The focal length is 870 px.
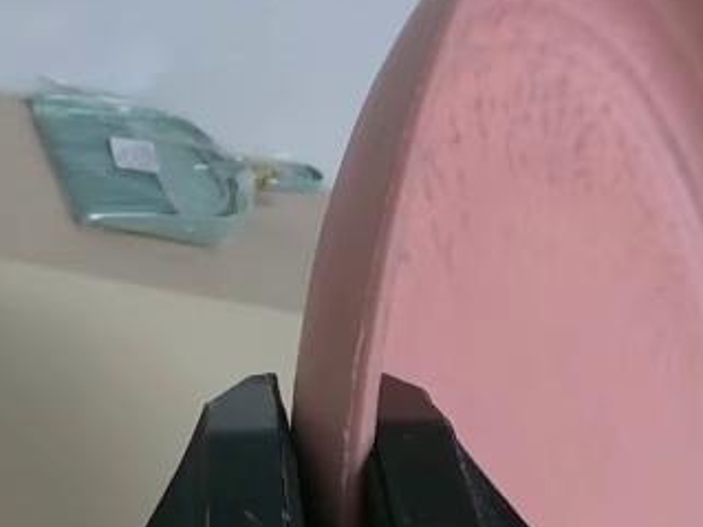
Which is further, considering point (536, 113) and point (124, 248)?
point (124, 248)

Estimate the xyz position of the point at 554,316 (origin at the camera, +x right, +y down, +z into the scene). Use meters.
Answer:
(0.038, 0.010, 0.171)

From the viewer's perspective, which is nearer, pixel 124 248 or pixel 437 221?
pixel 437 221

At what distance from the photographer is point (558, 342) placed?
0.172 metres

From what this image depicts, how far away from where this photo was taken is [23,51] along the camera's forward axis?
0.554 meters

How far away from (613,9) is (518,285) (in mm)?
62

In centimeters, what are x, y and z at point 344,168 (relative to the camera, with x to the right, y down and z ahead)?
(-0.1, -1.0, 9.4)

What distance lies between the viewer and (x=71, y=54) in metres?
0.572

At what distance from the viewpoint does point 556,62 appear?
173 millimetres

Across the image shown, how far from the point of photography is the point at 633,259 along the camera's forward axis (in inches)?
7.93

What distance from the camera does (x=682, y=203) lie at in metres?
0.219

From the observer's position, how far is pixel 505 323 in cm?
15.6

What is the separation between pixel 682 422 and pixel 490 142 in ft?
0.319

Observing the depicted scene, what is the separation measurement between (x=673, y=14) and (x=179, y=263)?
1.208ft

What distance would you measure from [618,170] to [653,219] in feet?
0.064

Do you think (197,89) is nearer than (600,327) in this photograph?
No

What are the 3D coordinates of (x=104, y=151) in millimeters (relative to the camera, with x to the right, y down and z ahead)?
(-158, -72, 548)

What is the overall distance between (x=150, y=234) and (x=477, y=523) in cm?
47.5

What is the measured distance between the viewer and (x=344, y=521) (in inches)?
2.85

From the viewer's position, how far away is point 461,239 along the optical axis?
146 millimetres

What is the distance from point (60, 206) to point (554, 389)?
387 millimetres

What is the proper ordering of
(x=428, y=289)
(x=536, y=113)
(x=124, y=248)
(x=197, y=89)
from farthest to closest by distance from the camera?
1. (x=197, y=89)
2. (x=124, y=248)
3. (x=536, y=113)
4. (x=428, y=289)

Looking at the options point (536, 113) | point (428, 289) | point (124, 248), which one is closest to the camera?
point (428, 289)
